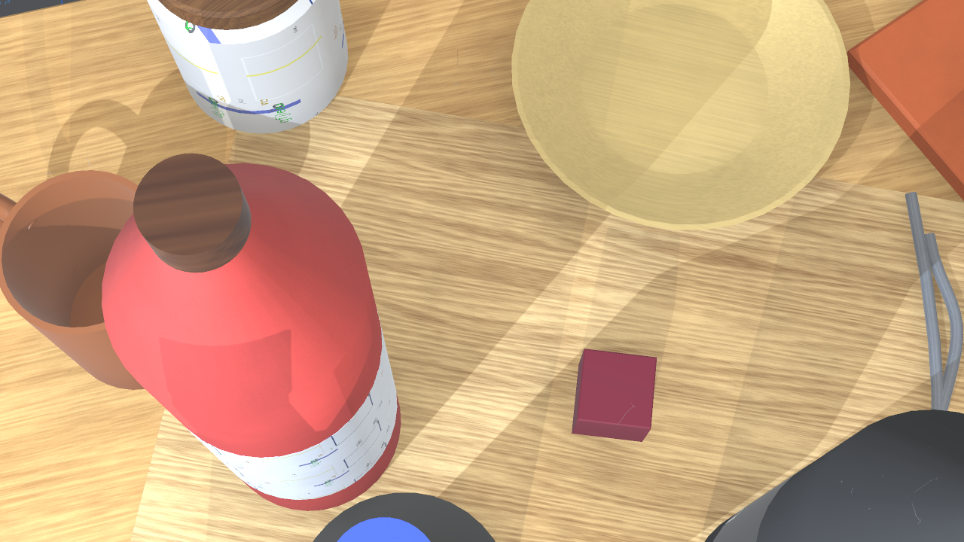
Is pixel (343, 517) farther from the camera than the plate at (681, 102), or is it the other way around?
the plate at (681, 102)
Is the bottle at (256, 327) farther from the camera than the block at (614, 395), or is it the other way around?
the block
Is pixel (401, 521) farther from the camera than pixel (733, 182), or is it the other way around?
pixel (733, 182)
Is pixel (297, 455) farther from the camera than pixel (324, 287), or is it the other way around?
pixel (297, 455)
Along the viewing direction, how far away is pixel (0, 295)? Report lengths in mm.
684 mm
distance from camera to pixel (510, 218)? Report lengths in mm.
698 mm
